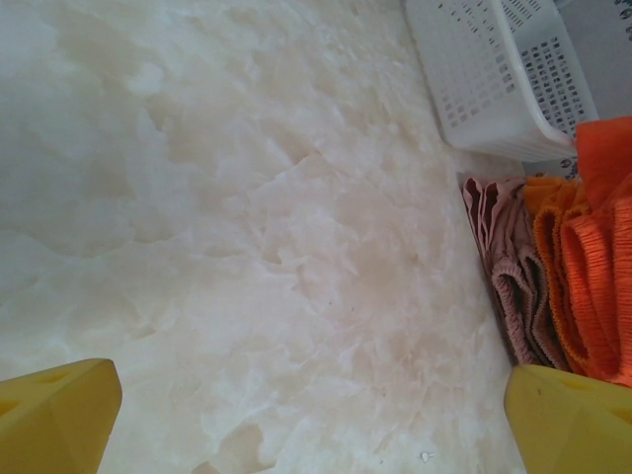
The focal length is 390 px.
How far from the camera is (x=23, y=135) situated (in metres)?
0.17

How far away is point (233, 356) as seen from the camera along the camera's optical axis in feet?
0.67

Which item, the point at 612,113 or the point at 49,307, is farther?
the point at 612,113

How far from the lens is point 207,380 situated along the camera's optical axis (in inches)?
7.50

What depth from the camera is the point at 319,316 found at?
0.25m

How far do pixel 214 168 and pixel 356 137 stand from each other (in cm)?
14.8

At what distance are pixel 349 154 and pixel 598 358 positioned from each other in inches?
11.24

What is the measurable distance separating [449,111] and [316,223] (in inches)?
9.90

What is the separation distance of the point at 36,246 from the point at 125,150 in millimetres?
63

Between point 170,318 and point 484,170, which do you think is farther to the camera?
point 484,170

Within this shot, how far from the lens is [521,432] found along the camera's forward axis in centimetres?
8.9

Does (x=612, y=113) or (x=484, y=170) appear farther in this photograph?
(x=612, y=113)

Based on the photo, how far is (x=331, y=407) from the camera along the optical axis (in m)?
0.24

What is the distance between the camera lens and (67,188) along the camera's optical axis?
17.2cm

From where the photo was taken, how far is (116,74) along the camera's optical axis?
0.20m

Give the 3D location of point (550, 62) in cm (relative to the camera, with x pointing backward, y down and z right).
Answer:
(-60.6, -28.0, 38.1)

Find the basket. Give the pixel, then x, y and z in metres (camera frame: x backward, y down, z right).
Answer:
(495, 68), at (-0.366, -0.163, 0.177)

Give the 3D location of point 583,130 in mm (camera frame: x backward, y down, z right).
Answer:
(-385, -110, 274)
